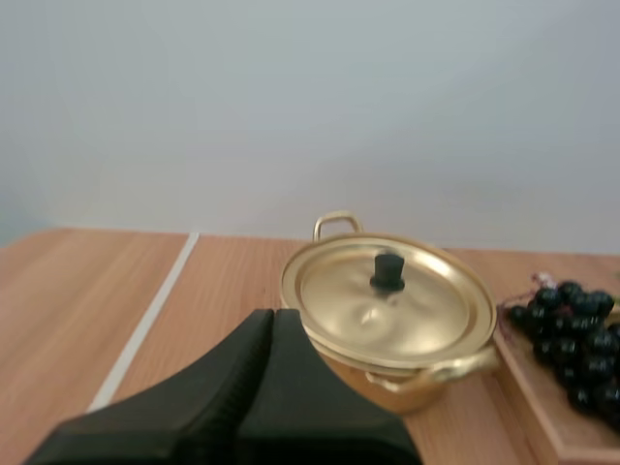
Q: Give me the range from the camera to point column 194, row 397. Use millimeters. Just the number.
A: 63
Q: Please report the distance between the lens and point column 241, row 145. Use millimeters. Just the number.
A: 457
Q: is point column 77, row 388 nearer to camera compared to point column 83, row 186
(yes/no)
A: Yes
Q: Distance of point column 241, row 145 relative to point column 83, row 186, in millimeters? Just the number.
A: 218
Q: Please identify which of point column 86, row 143 and point column 210, row 280 is nearest the camera.
A: point column 210, row 280
Q: I need to know if point column 363, row 44 is closer than 900 millimeters to the camera. (yes/no)
A: Yes
Q: Measure point column 210, row 280 to point column 86, row 143, straight line. Use millimeters. Just the number.
A: 251
